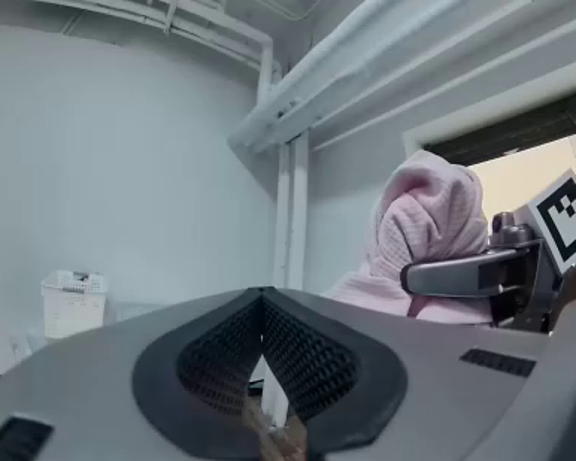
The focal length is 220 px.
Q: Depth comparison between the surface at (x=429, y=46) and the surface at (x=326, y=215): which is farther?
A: surface at (x=326, y=215)
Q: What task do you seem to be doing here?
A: Handling a pink cloth
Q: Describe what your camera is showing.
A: A bunched-up pink textured cloth is by a dark gripper on the right, in a white-walled room with white pipes and a white basket on the left.
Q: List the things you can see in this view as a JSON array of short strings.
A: ["pink textured cloth", "white basket", "white pipes", "black and white square marker", "gripper fingers", "grey robot arm part", "white wall"]
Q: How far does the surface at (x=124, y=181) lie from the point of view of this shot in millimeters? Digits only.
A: 1203
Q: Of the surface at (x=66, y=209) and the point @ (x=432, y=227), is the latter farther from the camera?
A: nope
